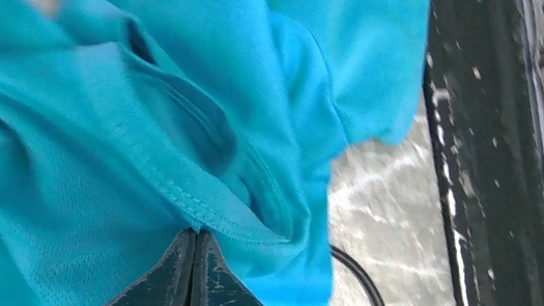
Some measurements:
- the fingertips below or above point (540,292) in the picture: above
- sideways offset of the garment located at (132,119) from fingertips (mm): left 25
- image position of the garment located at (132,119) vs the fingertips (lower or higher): higher
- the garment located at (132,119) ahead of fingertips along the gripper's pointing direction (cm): 3.9
